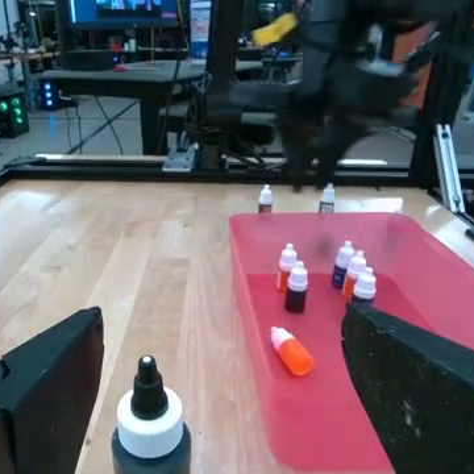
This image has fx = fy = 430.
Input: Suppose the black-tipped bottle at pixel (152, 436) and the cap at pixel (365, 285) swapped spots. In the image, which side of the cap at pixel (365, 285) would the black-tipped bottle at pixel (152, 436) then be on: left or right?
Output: Right
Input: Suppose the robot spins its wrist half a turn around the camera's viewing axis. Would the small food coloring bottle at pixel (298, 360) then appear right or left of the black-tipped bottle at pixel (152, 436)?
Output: Left
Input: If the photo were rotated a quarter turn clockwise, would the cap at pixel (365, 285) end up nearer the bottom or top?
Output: Bottom
